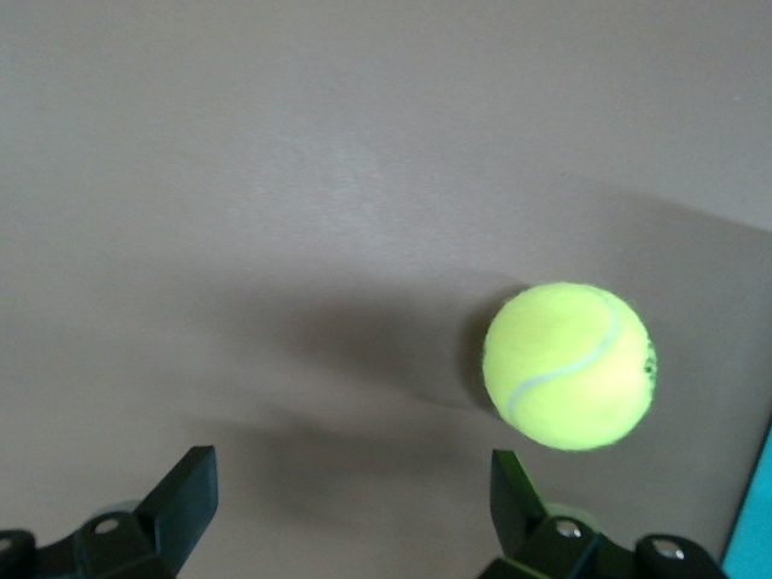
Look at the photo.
lateral move to align with the ball near (569, 367):
right by 2.9 inches
the ball near (569, 367) offset above or below gripper aim (wrist camera):
up by 1.3 inches
